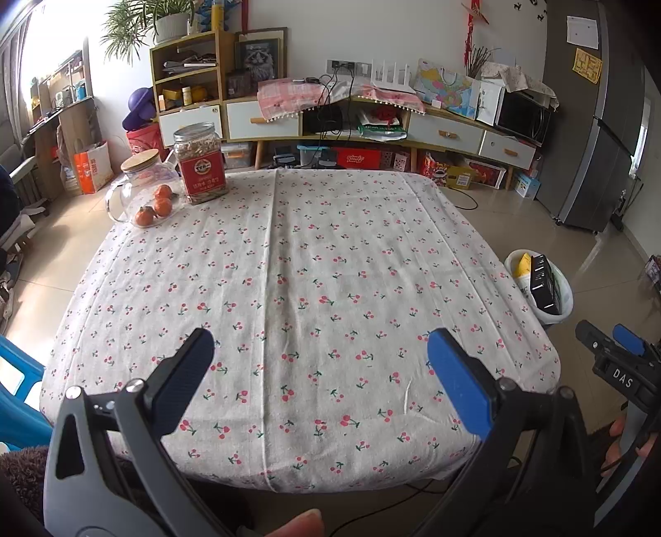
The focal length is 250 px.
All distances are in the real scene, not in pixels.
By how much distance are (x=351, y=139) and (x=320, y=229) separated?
3.152 ft

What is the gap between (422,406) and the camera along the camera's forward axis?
8.31 inches

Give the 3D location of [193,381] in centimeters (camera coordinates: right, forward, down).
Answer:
(-4.9, 8.3, 4.8)

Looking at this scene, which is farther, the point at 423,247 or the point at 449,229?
the point at 449,229

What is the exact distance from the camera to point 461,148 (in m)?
1.175

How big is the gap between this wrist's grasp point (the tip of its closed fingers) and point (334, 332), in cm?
15.8

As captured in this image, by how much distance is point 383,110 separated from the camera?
1164 millimetres

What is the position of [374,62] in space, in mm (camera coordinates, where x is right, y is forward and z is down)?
(302, 1066, -1087)

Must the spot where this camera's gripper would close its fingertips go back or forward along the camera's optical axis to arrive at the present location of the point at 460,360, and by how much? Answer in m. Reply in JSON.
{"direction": "back", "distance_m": 0.052}

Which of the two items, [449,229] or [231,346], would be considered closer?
[231,346]

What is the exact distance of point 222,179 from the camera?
46.6cm

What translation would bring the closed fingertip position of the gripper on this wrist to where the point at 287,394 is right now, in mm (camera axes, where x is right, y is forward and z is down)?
(-31, 91, 97)

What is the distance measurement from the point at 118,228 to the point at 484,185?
182.5 cm

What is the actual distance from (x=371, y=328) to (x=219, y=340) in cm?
17.5

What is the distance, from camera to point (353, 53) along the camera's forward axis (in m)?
1.057

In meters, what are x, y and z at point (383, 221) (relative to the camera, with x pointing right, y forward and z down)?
(0.114, 0.440, -0.068)

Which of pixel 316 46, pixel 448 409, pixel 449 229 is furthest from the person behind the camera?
pixel 316 46

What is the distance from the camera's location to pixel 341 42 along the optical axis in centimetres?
101.5

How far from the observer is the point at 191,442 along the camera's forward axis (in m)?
0.171

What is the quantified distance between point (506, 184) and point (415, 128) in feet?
2.734

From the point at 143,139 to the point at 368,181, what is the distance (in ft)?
4.388

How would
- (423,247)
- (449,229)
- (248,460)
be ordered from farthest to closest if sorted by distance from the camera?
(449,229) → (423,247) → (248,460)

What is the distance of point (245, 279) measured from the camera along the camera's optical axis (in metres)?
0.325

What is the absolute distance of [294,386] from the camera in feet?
0.751

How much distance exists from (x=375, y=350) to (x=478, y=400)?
209 millimetres

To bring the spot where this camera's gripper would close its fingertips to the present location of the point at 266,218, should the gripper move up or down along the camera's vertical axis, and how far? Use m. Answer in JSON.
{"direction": "up", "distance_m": 0.105}

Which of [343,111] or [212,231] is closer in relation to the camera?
[212,231]
